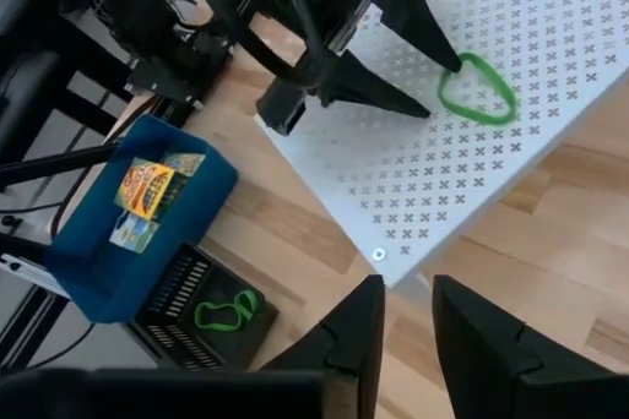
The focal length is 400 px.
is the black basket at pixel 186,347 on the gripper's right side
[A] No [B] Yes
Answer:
A
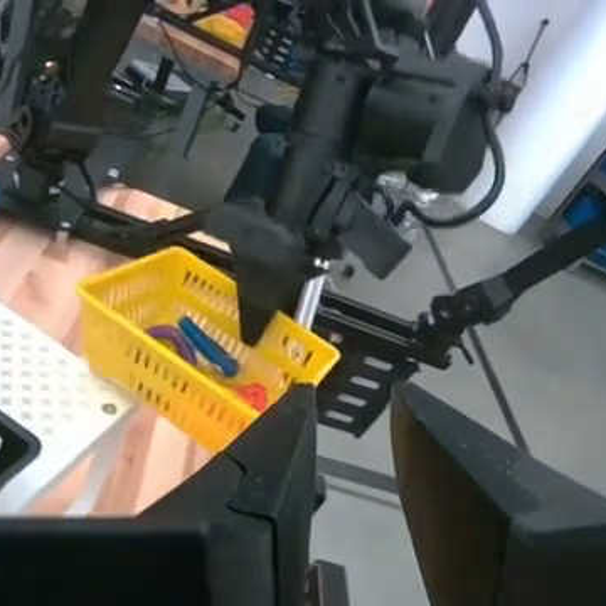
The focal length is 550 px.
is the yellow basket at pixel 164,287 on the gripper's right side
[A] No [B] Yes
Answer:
A
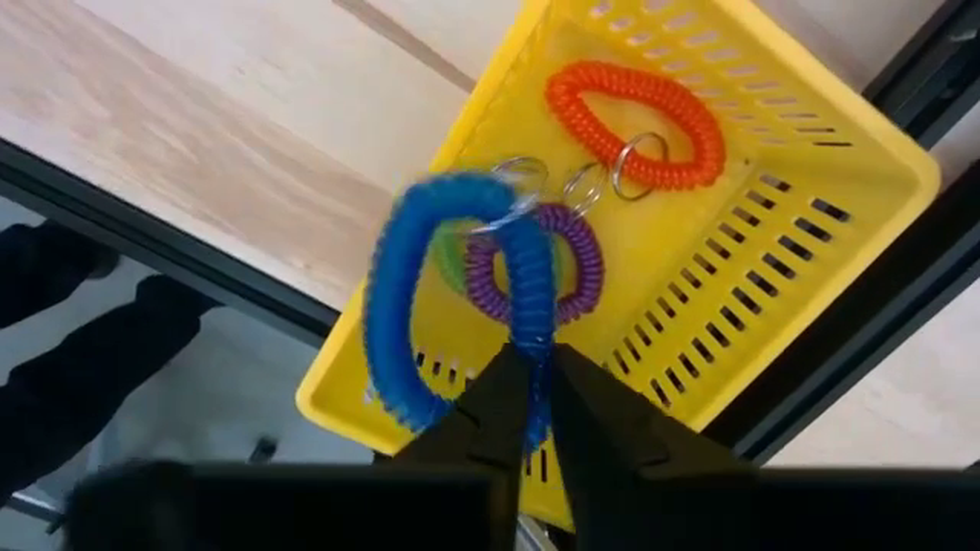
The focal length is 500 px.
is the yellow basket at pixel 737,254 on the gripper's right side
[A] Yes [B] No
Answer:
A
